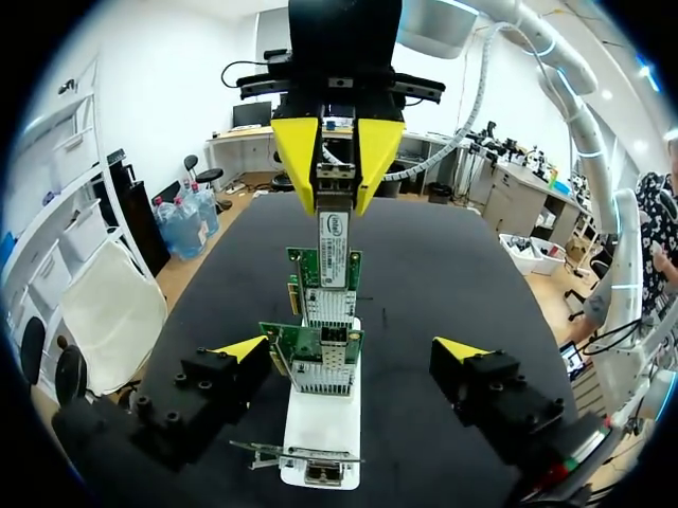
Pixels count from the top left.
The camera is 10.4 in above the work surface.
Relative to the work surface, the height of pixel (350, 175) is 8.9 in.
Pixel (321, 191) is 8.6 in above the work surface.
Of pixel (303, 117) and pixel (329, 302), pixel (329, 302) is lower.
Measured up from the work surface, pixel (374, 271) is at 0.0 in.
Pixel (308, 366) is 3.9 in above the work surface.
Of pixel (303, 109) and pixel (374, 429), pixel (374, 429) is lower.
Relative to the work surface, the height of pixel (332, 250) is 7.6 in.
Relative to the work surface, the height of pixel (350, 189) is 8.7 in.
